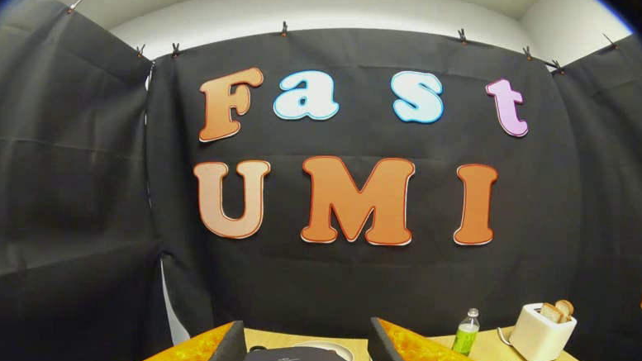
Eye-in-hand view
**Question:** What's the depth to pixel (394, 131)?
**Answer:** 87.4 cm

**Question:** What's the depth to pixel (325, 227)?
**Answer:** 86.0 cm

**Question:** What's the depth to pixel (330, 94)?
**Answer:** 92.6 cm

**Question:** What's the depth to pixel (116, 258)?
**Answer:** 69.7 cm

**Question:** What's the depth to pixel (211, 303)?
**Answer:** 99.8 cm

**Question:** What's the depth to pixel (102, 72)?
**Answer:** 69.0 cm

